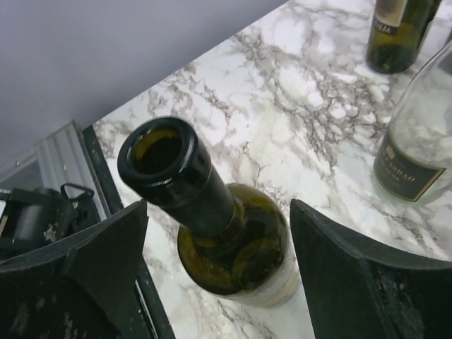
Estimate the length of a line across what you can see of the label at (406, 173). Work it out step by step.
Real size ≈ 6.0 cm
Edges: (377, 155), (428, 187)
Apparent size = √((428 − 377)² + (187 − 155)²) = 60 px
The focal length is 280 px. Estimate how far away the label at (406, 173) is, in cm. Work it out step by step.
Distance from the camera = focal length × real size ÷ apparent size = 280 × 6.0 ÷ 60 = 28.0 cm
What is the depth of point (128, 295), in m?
0.121
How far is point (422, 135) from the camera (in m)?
0.230
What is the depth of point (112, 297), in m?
0.104
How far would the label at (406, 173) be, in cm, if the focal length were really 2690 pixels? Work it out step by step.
Distance from the camera = focal length × real size ÷ apparent size = 2690 × 6.0 ÷ 60 = 269.0 cm
